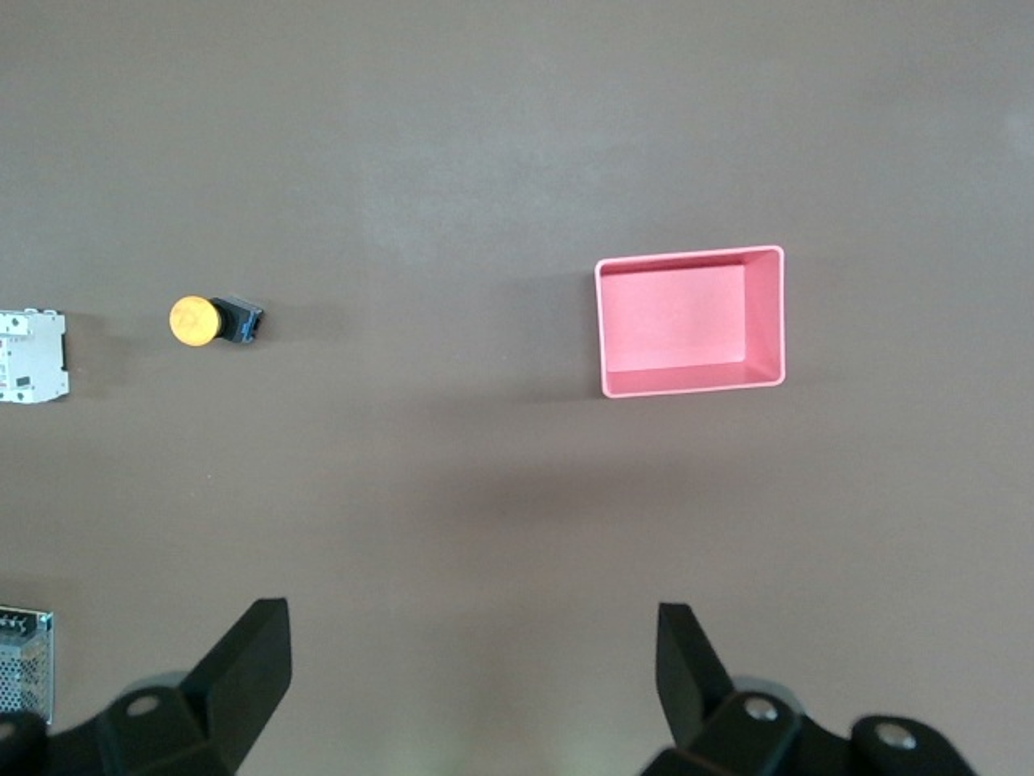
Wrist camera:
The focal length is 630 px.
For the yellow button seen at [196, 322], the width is 39 millimetres.
